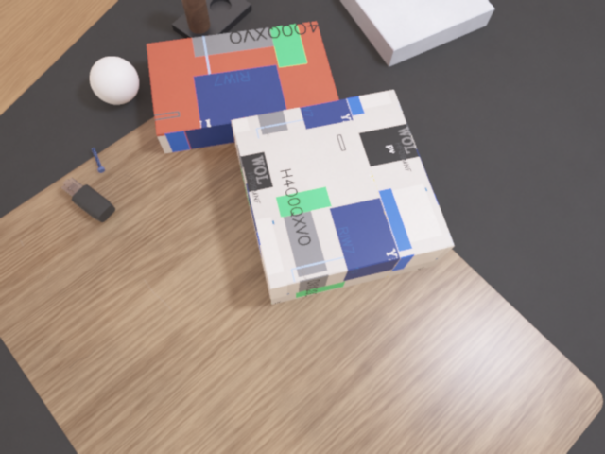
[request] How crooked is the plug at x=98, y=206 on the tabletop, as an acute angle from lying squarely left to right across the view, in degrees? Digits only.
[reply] 36
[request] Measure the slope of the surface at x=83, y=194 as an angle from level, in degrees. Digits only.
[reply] 1
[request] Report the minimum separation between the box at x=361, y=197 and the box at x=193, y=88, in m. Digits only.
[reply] 0.006
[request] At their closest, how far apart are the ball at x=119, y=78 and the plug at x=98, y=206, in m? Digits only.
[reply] 0.074
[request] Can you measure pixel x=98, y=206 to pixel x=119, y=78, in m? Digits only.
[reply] 0.111
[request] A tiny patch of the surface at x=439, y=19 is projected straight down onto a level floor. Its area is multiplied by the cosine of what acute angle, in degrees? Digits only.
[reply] 0
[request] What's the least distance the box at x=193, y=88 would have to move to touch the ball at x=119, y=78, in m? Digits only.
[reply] 0.013
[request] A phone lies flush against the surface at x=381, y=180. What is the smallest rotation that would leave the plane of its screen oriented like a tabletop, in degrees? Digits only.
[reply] 0
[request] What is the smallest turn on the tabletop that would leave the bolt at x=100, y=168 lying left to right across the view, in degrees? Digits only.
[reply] 63
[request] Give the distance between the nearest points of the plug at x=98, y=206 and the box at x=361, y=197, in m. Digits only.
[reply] 0.106
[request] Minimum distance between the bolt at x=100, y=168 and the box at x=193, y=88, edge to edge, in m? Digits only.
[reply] 0.051
